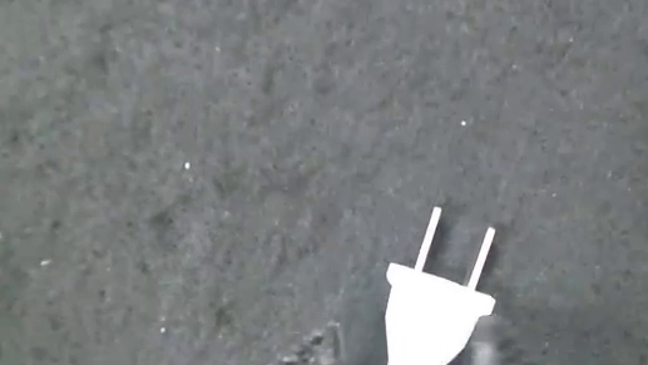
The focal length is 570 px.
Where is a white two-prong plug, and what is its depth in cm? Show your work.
Pixel: (433, 314)
Edge pixels: (385, 321), (472, 330)
Size in the image = sqrt((472 - 385)^2 + (330 - 321)^2) = 87 px
Actual size ≈ 2.0 cm
Depth = focal length * actual size / size in the image = 570 * 2.0 / 87 = 13.1 cm
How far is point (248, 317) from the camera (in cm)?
13.3
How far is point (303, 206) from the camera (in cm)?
13.3
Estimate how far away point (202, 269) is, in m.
0.132
